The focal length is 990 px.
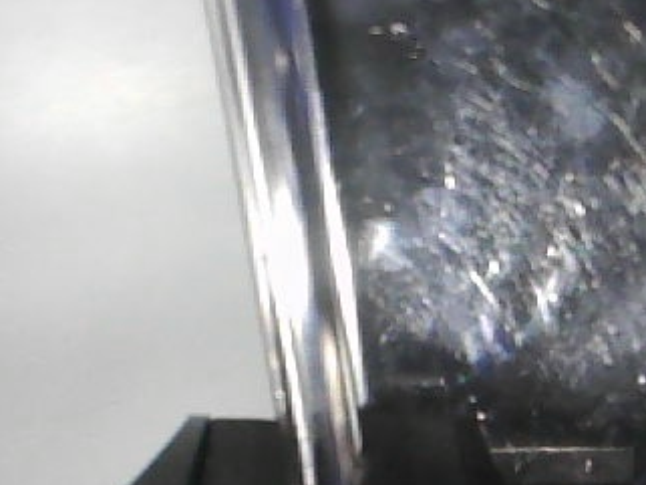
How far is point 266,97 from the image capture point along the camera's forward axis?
152mm

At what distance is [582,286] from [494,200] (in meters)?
0.019

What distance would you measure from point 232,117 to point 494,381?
0.192 metres

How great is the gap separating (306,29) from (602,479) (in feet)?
0.270

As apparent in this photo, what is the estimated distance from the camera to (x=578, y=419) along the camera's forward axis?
0.153m

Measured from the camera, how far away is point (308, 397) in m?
0.117

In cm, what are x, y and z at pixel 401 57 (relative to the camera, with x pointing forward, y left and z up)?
(14.6, -1.1, 2.7)

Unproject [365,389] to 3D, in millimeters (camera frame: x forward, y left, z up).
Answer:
(145, -6, -22)

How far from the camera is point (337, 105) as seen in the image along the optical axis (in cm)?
14.7

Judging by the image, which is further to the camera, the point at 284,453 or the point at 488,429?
the point at 488,429

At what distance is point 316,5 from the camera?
0.145 metres

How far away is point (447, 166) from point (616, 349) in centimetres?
3.9

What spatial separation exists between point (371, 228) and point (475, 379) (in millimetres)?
28

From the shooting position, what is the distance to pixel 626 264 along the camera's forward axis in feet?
0.497

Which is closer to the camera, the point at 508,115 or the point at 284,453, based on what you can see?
the point at 284,453

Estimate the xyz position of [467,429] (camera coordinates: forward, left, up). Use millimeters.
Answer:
(111, -16, -21)

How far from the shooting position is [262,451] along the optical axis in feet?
0.349

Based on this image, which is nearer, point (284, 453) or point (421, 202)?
point (284, 453)

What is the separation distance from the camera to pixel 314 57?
0.147 meters

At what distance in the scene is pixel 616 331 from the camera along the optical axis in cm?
15.3

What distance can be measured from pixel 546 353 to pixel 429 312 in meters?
0.019
